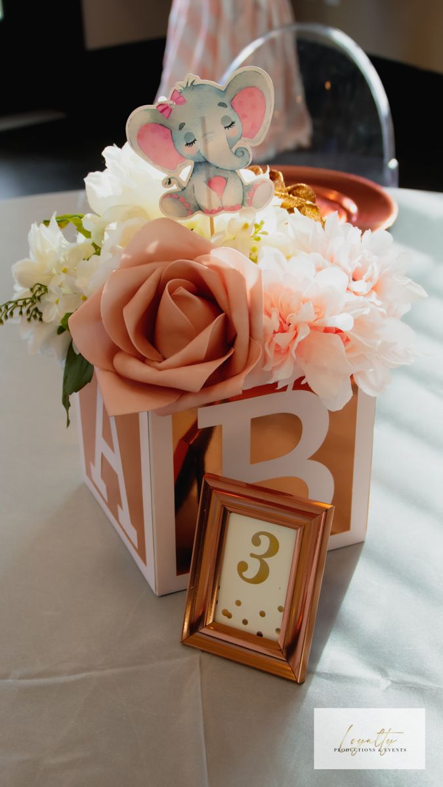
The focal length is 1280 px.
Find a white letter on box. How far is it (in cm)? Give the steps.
Pixel: (114, 465)
Edges: (97, 387), (134, 546)
Span in pixels = sqrt((134 - 97)**2 + (546 - 387)**2) = 163 px
Physical span ~ 16.1 cm
Depth = focal length * physical span / span in pixels = 1280 * 16.1 / 163 = 126.4 cm
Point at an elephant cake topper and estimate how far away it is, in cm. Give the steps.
Pixel: (207, 141)
Edges: (172, 217), (247, 66)
Span in pixels = sqrt((247 - 172)**2 + (217 - 66)**2) = 169 px
Physical span ~ 15.0 cm
Depth = focal length * physical span / span in pixels = 1280 * 15.0 / 169 = 113.6 cm
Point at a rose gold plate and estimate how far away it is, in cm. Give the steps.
Pixel: (347, 196)
Edges: (273, 164), (396, 218)
Span in pixels = sqrt((396 - 273)**2 + (218 - 164)**2) = 134 px
Physical span ~ 18.7 cm
Depth = focal length * physical span / span in pixels = 1280 * 18.7 / 134 = 178.6 cm
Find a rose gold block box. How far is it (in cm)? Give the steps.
Pixel: (228, 448)
Edges: (86, 483), (371, 445)
Span in pixels = sqrt((371 - 86)**2 + (483 - 445)**2) = 288 px
Physical span ~ 26.9 cm
Depth = focal length * physical span / span in pixels = 1280 * 26.9 / 288 = 119.6 cm
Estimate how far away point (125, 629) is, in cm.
117.7
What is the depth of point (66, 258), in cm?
117.6
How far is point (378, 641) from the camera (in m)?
1.17
